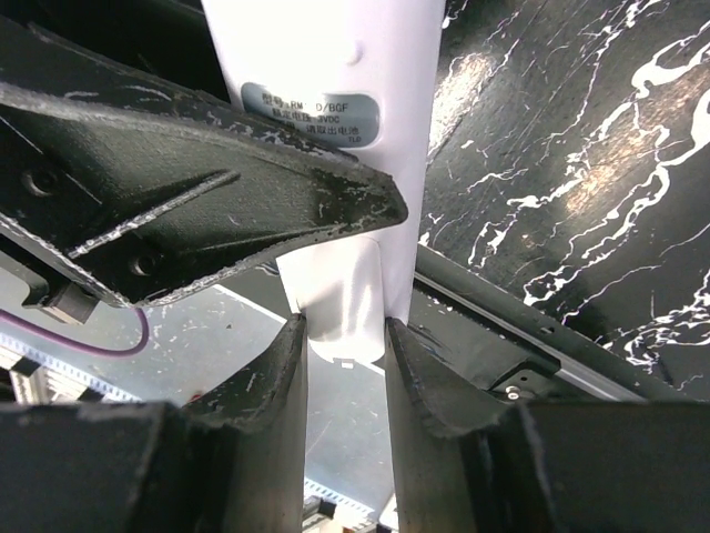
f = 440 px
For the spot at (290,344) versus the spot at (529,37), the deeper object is the spot at (529,37).
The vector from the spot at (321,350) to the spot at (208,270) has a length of 5.4 cm.
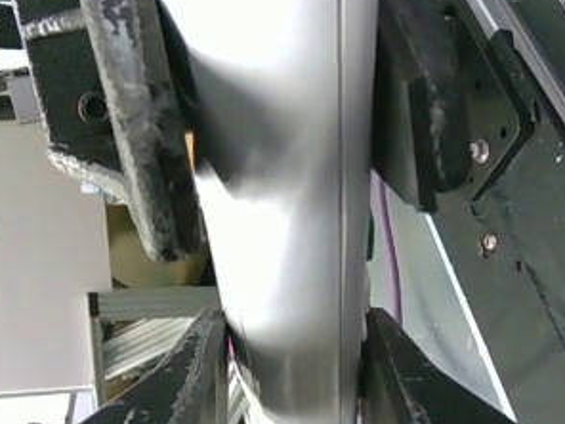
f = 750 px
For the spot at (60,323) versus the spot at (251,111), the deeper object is the spot at (60,323).
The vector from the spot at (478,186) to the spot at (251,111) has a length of 38.8 cm.
